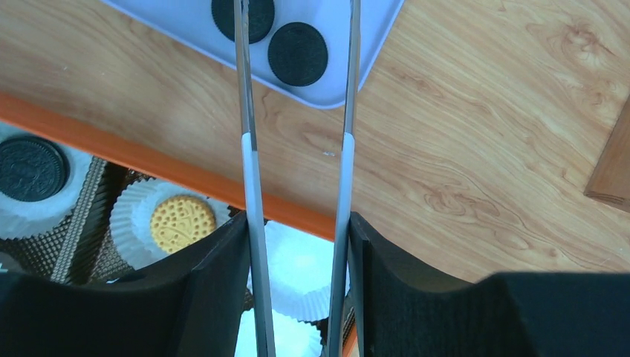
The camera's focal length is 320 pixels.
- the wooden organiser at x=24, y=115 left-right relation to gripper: left
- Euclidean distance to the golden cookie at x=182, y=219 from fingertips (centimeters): 13.6
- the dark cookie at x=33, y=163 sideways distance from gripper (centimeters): left: 19.3
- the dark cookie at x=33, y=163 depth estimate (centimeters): 22.6
